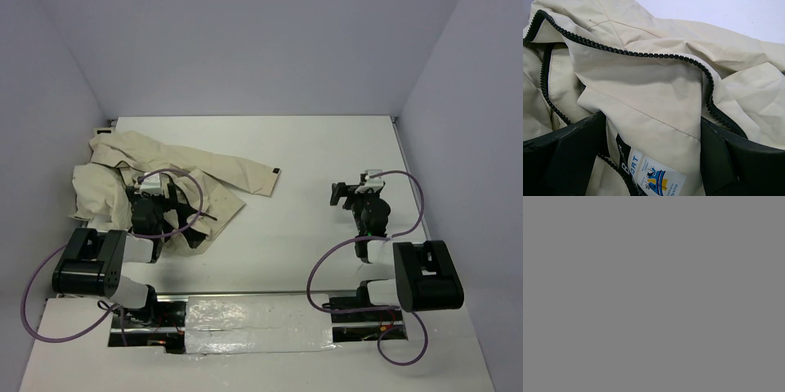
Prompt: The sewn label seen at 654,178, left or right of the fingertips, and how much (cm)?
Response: 0.7 to the right

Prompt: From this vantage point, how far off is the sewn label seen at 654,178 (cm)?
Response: 11.1

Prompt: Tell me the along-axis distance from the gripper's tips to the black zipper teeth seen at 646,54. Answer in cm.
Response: 2.7

